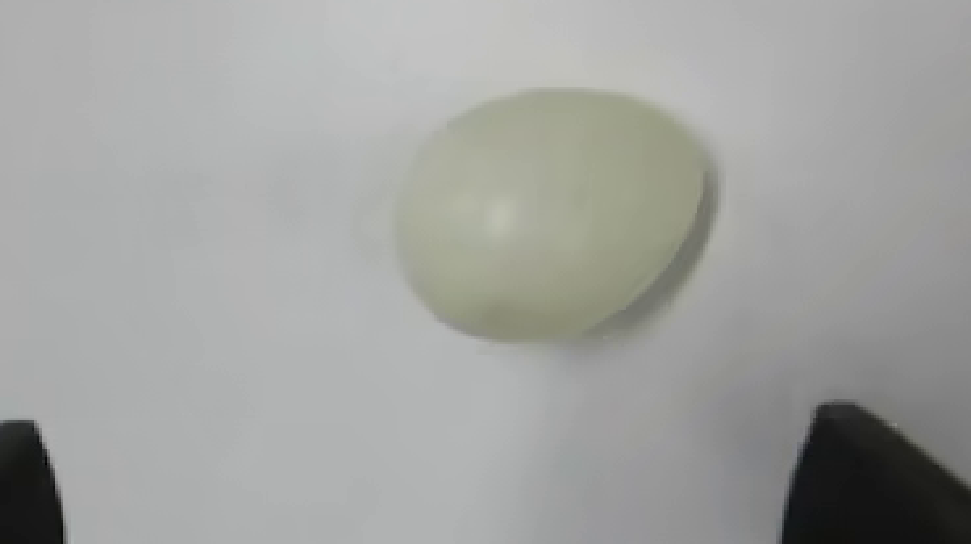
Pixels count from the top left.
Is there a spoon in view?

No, there's no spoon in view.

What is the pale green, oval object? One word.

Egg

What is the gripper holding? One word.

Nothing

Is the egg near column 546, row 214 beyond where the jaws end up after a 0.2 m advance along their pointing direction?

No.

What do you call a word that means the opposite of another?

An antonym

